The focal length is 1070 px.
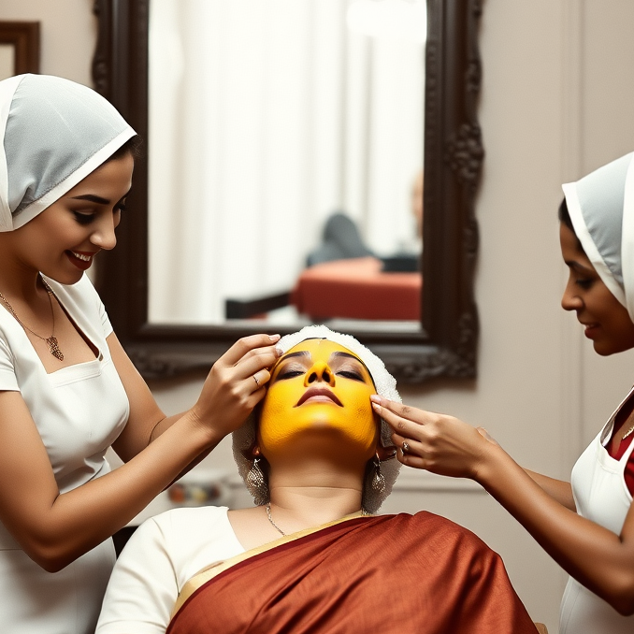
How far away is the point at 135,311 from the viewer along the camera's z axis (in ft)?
11.2

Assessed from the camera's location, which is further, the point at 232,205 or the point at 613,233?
the point at 232,205

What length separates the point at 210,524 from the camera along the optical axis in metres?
1.85

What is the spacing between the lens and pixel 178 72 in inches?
133

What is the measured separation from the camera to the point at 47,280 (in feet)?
6.71

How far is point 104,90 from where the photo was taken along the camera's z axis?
3.36m

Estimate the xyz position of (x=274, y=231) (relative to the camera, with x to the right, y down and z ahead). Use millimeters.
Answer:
(-135, -271, 3401)

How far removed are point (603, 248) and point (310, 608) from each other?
28.1 inches

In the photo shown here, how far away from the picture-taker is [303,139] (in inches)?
134

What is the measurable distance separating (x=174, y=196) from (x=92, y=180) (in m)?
1.71

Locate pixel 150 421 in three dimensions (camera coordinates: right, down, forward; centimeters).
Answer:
(-33, 21, 211)

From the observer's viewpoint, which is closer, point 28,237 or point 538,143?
point 28,237

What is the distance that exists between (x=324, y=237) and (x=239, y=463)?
1458 mm

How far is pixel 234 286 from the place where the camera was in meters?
3.42

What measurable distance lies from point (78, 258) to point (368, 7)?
6.08ft

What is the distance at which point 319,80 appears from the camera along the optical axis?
3.38m

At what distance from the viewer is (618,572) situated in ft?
4.97

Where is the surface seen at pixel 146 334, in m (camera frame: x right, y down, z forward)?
(-0.54, 0.06, 3.42)

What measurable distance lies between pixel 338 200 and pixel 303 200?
0.36 ft

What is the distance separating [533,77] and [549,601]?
1.64 metres

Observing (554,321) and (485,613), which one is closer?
(485,613)
